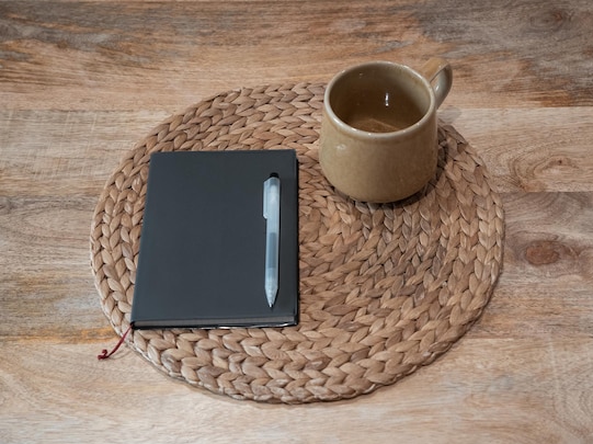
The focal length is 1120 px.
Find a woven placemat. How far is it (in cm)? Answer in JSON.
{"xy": [344, 261], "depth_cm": 99.7}
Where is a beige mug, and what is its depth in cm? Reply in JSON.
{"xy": [383, 128], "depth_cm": 103.4}
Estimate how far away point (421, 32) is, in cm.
121.1
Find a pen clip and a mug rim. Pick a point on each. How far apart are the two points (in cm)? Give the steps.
Pen clip: at (270, 192), depth ~ 102.2 cm
Mug rim: at (391, 133), depth ~ 93.9 cm
Offset across the image ~ 11.7 cm
Depth offset = 102.2 - 93.9 = 8.3 cm
Distance = sqrt(offset across the image**2 + depth offset**2) = sqrt(11.7**2 + 8.3**2) = 14.3 cm
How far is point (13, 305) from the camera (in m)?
0.991
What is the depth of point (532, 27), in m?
1.213
